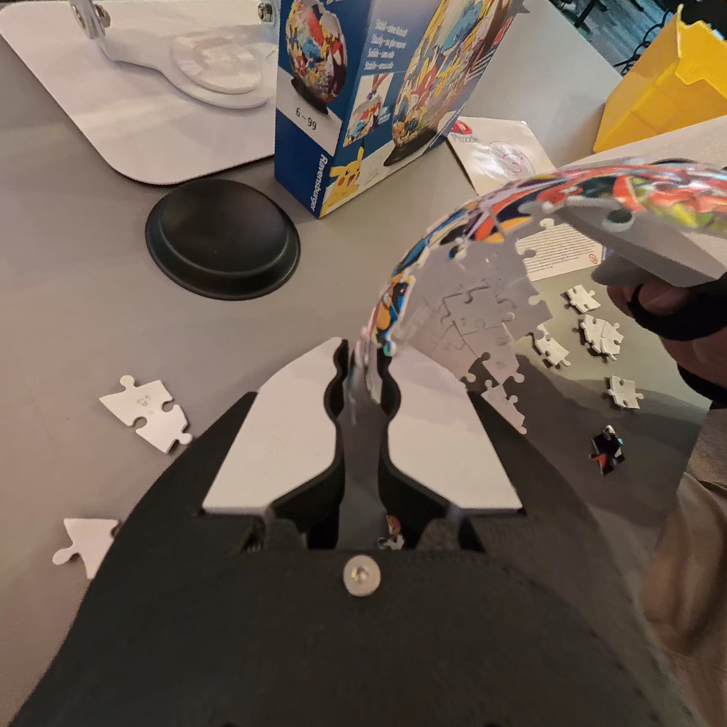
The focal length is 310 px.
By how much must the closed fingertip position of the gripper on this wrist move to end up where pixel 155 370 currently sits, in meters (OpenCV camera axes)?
(-0.109, 0.014, 0.017)

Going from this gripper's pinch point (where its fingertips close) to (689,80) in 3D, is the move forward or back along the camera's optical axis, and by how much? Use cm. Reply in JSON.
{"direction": "forward", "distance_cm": 30.4}

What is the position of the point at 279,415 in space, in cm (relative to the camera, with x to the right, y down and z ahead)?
(-2.3, 1.4, 8.5)

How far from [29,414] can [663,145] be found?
0.277 meters

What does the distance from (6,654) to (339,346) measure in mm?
167

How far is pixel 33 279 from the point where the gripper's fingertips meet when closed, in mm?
173

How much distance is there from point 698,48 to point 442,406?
2.349 ft

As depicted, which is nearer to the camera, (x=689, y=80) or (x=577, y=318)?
(x=577, y=318)

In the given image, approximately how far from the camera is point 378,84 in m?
0.164

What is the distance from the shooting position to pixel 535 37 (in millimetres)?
490

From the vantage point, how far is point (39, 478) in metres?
0.132

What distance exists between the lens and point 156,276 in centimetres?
17.7

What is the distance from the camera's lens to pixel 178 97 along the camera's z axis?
221mm

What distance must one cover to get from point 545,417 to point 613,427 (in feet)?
0.229

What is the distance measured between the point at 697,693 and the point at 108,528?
0.351 metres

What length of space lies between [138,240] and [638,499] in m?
0.388

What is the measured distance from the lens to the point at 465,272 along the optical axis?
137 mm

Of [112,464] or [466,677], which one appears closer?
[466,677]

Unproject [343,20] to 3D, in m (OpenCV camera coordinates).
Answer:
(-0.009, -0.150, 0.133)

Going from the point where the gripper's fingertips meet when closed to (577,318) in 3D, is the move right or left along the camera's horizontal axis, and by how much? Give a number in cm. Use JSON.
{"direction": "right", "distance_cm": 19.9}

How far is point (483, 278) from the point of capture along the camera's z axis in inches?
5.83

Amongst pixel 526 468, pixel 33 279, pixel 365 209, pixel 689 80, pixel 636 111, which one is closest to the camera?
pixel 526 468

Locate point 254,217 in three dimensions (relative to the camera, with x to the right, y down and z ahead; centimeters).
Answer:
(-7.0, -9.4, 19.7)

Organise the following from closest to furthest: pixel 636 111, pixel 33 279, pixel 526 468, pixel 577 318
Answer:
pixel 526 468
pixel 33 279
pixel 577 318
pixel 636 111

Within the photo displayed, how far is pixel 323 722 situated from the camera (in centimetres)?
3.6

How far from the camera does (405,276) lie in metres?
0.100

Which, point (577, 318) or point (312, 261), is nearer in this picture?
point (312, 261)
